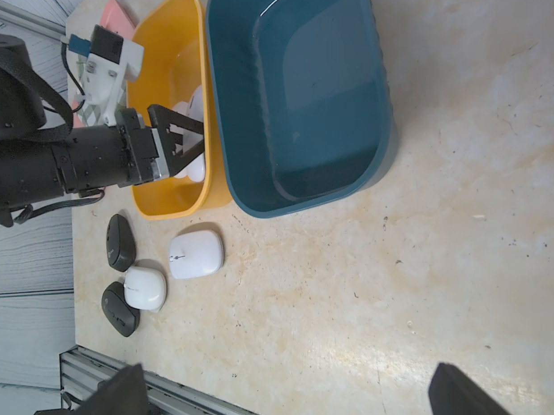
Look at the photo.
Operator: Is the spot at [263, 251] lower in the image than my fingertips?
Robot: no
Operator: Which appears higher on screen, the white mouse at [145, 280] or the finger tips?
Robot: the white mouse at [145, 280]
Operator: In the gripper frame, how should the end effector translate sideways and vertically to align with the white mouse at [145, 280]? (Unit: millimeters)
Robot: left 223mm / down 221mm
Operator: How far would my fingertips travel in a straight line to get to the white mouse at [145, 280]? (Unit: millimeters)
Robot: 430mm
